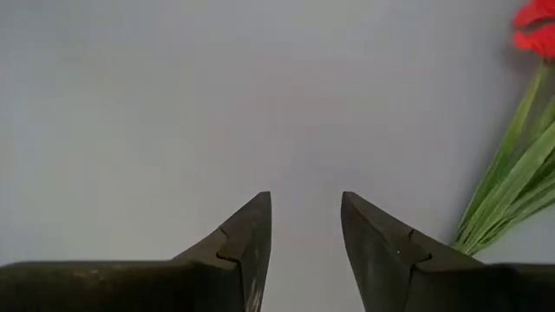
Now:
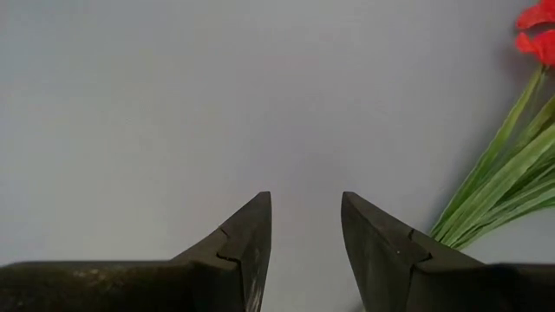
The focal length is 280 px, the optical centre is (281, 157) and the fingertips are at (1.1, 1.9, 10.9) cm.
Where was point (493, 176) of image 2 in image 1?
[511, 170]
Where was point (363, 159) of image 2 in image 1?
[375, 163]
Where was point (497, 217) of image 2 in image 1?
[522, 210]
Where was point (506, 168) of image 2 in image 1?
[522, 161]
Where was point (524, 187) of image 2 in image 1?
[545, 178]
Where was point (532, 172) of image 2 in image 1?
[551, 163]
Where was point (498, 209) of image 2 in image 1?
[521, 201]
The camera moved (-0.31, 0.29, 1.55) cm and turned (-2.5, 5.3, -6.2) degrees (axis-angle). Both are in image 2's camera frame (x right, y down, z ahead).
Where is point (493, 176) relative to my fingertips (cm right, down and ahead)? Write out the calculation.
Same point in image 1: (511, 170)
Lens distortion: small
Corrected for the turn = (511, 170) rotated by (2.5, -5.3, 6.2) degrees = (468, 179)
Disparity in x = 468 - 493 = -25 px
Pixels from centre = 468 - 281 = 187 px
Depth = (focal length × move right - pixels from centre × move ahead) / disparity = (280 × (-0.31) - 187 × 1.55) / (-25) = (-86.8 - 289.85) / (-25) = -376.65 / (-25) = 15.1 cm
Right of the camera ≈ 11.6 cm
Down from the camera ≈ 1.1 cm
From the fingertips = (right, down, depth) - fingertips = (11.6, 1.1, 15.1) - (1.1, 1.9, 10.9) = (10.5, -0.8, 4.2) cm
Between the fingers? no
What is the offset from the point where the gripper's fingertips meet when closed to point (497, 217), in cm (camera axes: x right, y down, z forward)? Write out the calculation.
Same point in image 1: (522, 210)
Lens distortion: small
Corrected for the turn = (522, 210) rotated by (2.5, -5.3, 6.2) degrees = (473, 217)
Disparity in x = 473 - 497 = -24 px
Pixels from centre = 473 - 281 = 192 px
Depth = (focal length × move right - pixels from centre × move ahead) / disparity = (280 × (-0.31) - 192 × 1.55) / (-24) = (-86.8 - 297.6) / (-24) = -384.4 / (-24) = 16.0 cm
Right of the camera ≈ 12.5 cm
Down from the camera ≈ 3.5 cm
From the fingertips = (right, down, depth) - fingertips = (12.5, 3.5, 16.0) - (1.1, 1.9, 10.9) = (11.4, 1.6, 5.1) cm
Between the fingers? no
